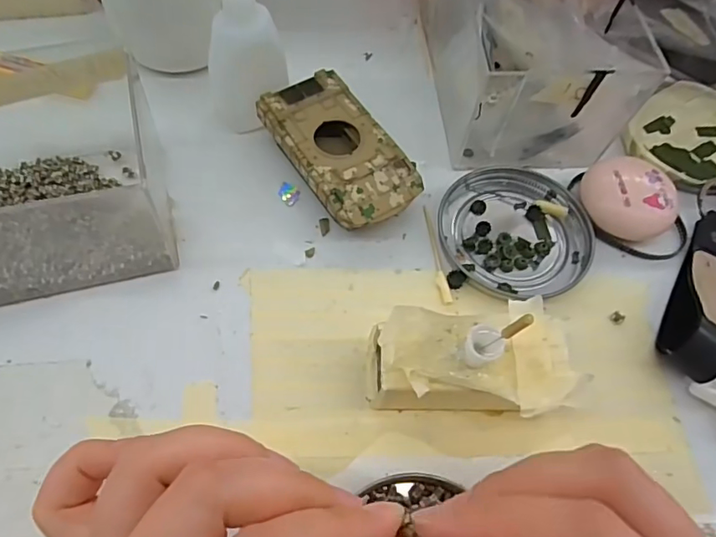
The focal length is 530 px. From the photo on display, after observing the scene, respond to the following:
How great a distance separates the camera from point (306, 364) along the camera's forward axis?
0.812 feet

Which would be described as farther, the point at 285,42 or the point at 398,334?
the point at 285,42

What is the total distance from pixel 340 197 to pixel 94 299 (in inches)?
5.15

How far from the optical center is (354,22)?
0.362m

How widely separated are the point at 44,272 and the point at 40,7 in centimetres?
20.3

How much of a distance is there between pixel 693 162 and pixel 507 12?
142 millimetres

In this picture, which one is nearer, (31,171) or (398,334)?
(398,334)

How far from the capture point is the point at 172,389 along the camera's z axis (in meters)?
0.238

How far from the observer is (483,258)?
281 millimetres

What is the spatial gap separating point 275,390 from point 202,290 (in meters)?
0.063

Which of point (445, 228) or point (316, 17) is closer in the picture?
point (445, 228)

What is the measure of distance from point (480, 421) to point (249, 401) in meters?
0.104

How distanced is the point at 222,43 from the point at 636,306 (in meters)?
0.249

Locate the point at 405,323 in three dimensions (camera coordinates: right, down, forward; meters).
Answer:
(0.019, 0.023, 0.219)

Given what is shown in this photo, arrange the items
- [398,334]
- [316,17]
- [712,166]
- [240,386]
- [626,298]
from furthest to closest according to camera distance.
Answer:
[316,17]
[712,166]
[626,298]
[240,386]
[398,334]

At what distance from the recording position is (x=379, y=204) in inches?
10.56

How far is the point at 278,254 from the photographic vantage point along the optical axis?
0.274 metres

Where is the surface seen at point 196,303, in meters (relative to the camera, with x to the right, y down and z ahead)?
(-0.079, 0.017, 0.257)

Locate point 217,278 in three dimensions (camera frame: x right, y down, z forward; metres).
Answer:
(-0.070, 0.005, 0.263)

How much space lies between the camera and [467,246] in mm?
283

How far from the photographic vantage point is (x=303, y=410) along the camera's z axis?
0.237 m

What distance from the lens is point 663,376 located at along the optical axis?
10.13 inches

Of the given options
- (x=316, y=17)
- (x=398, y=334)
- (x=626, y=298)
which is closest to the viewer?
(x=398, y=334)
